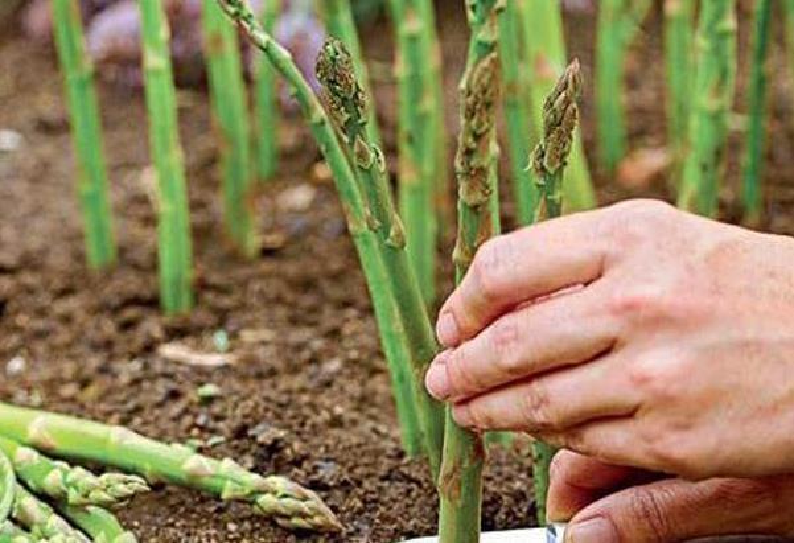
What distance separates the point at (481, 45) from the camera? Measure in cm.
109.8 cm
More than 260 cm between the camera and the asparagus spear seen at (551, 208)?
nope
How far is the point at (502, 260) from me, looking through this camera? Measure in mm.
1098 mm
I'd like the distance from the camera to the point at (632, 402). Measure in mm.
1074 mm
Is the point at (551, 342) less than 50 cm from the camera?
nope
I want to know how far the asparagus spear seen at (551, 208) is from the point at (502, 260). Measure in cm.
11.5 cm
